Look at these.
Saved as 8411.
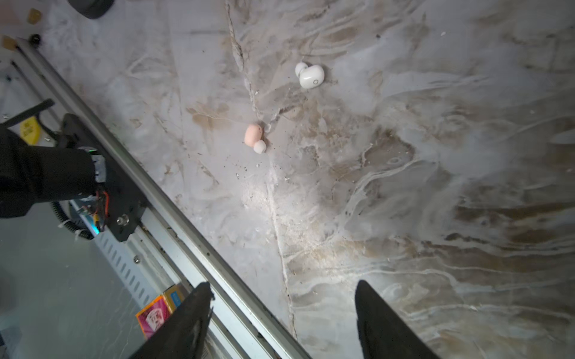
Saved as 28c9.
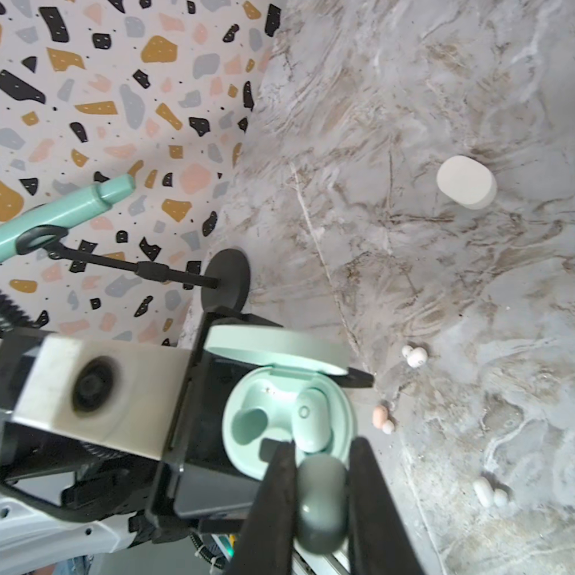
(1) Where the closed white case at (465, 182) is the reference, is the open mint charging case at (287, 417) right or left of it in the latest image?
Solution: left
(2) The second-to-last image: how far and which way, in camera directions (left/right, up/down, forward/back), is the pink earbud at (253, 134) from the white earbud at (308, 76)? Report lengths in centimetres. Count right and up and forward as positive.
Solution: -5.0, -4.1, +2.1
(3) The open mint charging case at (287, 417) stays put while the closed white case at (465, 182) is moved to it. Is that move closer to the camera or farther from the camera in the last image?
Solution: closer
